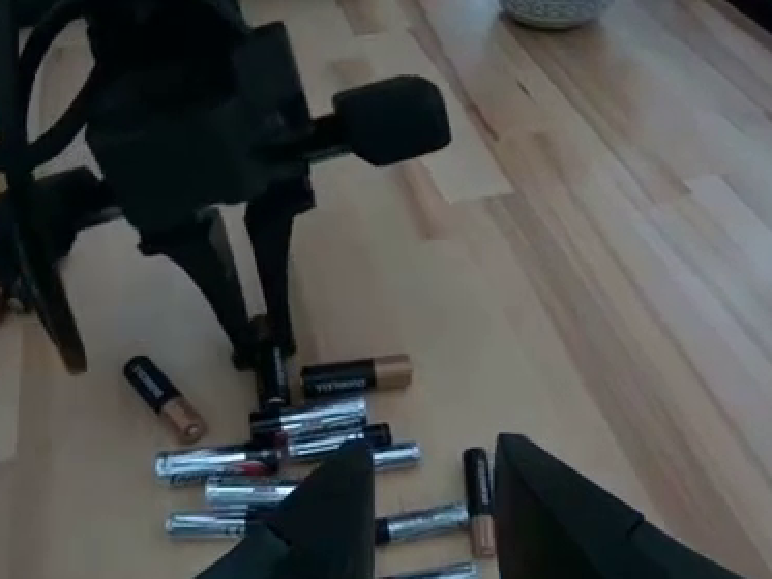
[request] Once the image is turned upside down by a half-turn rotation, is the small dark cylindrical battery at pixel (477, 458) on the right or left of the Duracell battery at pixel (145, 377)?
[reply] left
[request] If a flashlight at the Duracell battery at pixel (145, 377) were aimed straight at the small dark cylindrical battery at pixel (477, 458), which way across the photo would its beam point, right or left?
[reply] right
